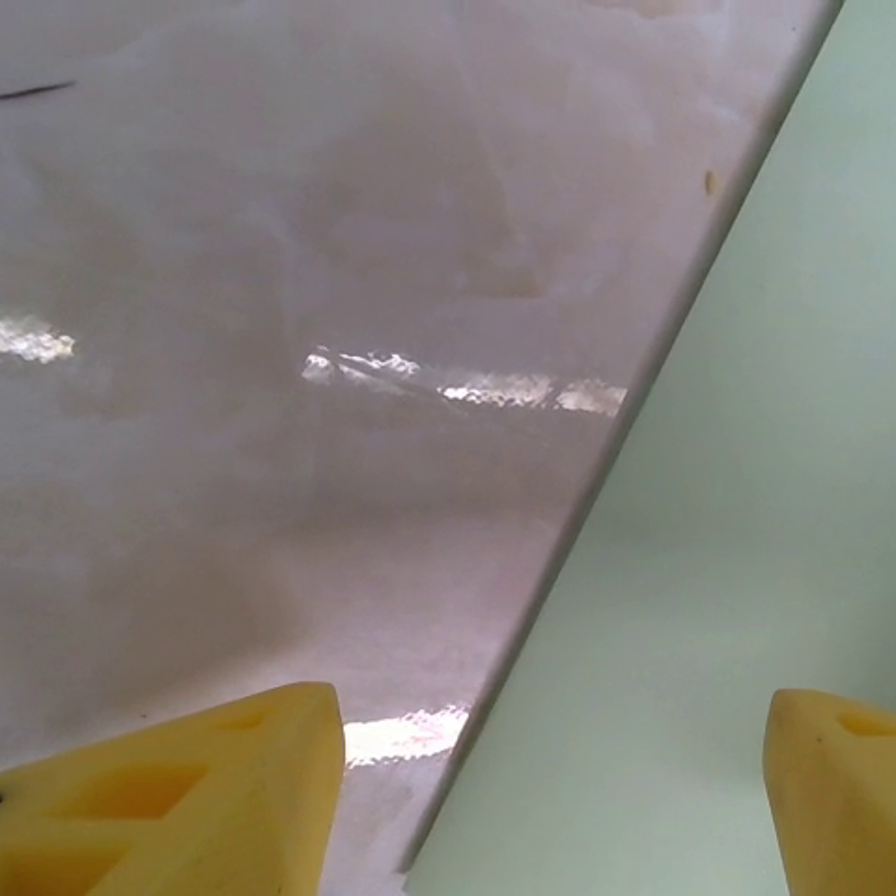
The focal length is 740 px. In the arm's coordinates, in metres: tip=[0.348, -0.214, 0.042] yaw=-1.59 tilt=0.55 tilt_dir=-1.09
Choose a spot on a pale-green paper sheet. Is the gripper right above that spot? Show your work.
Pale-green paper sheet: at (826, 508)
Where the gripper would land: (472, 635)
Error right in the picture: about 0.075 m
Error up in the picture: about 0.012 m
Picture right, in the arm's axes = (cos(yaw), sin(yaw)) = (cos(-1.59), sin(-1.59)) = (-0.019, -1.000)
Picture up, in the arm's axes = (-sin(yaw), cos(yaw)) = (1.000, -0.019)
Move = error right * picture right + error up * picture up = 0.075 * (-0.019, -1.000) + 0.012 * (1.000, -0.019) = (0.011, -0.075) m
New position = tip + move = (0.348, -0.214) + (0.011, -0.075) = (0.359, -0.289) m
Length of the move = sqrt(0.011^2 + (-0.075)^2) = 0.076 m
Lined up (within 0.02 m)? 0.076 >= 0.02, so no
